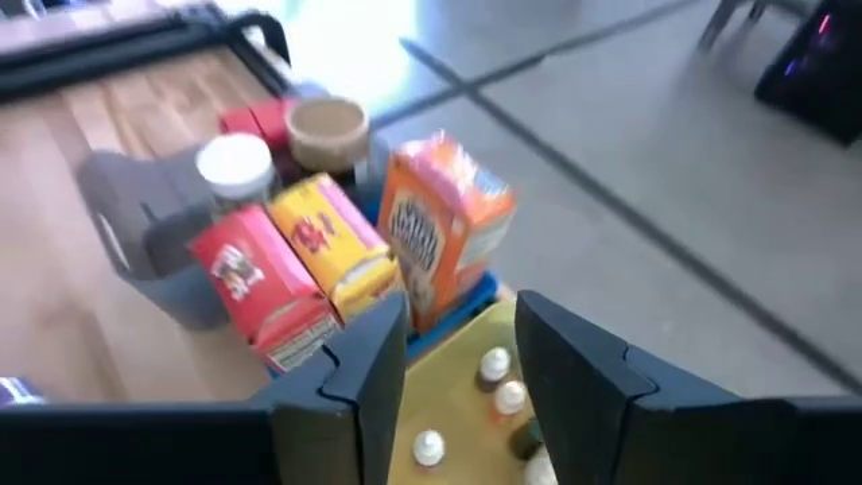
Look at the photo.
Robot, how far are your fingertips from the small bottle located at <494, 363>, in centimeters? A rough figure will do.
18
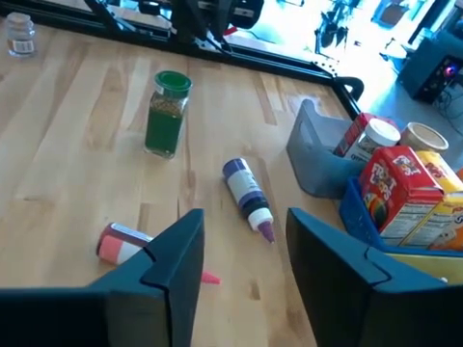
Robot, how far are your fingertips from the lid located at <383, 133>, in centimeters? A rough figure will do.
36
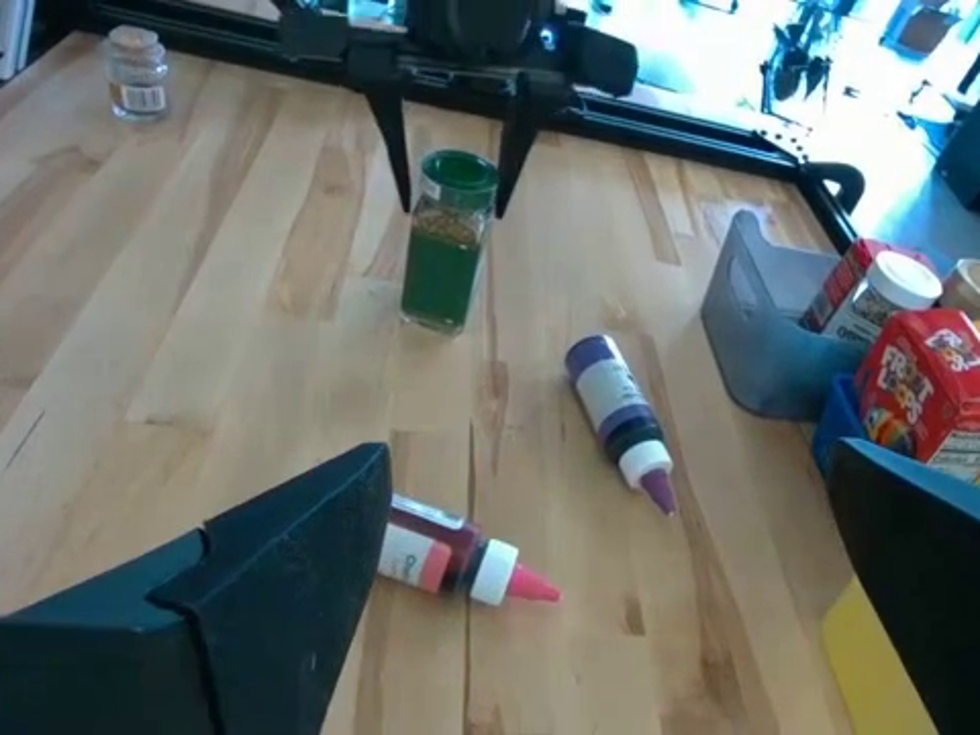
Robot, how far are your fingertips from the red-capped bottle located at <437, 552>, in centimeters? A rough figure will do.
20
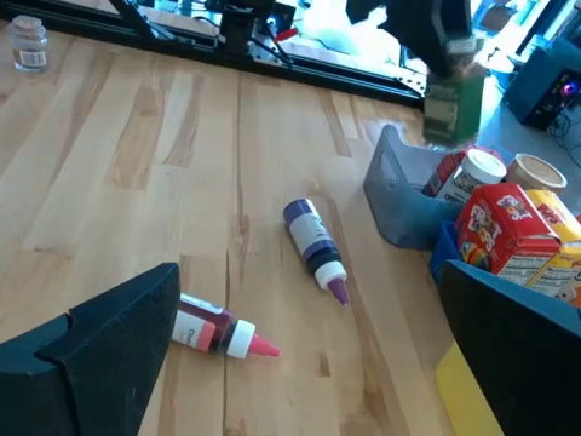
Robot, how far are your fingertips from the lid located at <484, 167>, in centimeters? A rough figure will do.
36
